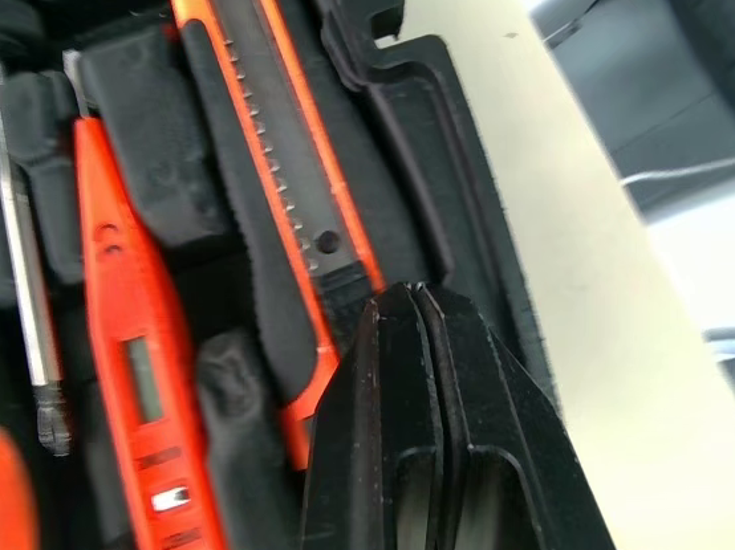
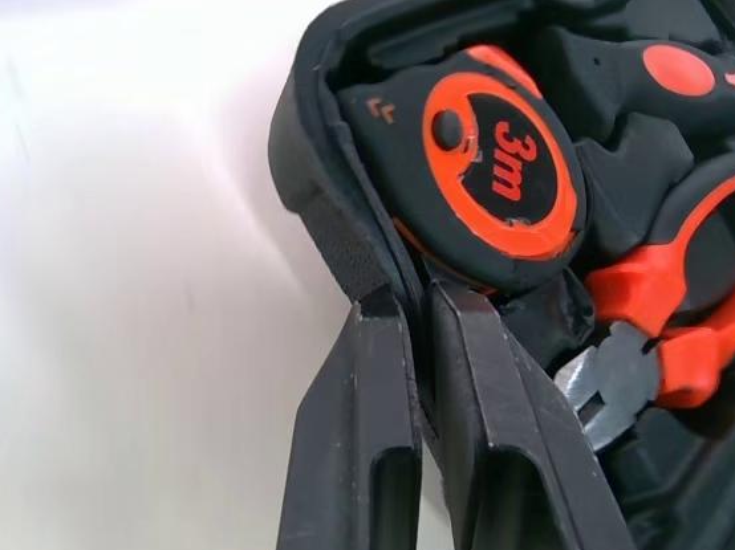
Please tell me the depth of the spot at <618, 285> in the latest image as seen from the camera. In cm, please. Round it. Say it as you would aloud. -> eleven centimetres
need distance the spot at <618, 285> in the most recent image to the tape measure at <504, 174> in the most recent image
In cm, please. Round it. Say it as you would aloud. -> three centimetres
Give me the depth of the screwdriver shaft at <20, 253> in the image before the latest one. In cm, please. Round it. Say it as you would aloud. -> eleven centimetres
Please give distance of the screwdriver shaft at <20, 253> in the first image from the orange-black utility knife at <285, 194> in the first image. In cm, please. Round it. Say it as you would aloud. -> six centimetres
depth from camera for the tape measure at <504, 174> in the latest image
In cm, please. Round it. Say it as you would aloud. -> ten centimetres
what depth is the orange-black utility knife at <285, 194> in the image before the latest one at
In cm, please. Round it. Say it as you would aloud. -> eleven centimetres
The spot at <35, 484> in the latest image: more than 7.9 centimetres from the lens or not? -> yes
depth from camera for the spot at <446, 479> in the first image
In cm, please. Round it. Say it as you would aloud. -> six centimetres
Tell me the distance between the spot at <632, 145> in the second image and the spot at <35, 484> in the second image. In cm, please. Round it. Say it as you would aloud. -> fifteen centimetres
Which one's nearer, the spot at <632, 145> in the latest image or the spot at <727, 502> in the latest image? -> the spot at <727, 502> in the latest image
